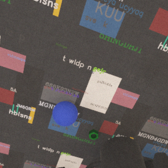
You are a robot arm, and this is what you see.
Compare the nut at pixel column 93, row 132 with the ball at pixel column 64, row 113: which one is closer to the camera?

ball

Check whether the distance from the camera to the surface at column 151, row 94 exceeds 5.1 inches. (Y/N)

Y.

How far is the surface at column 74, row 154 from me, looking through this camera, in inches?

13.5

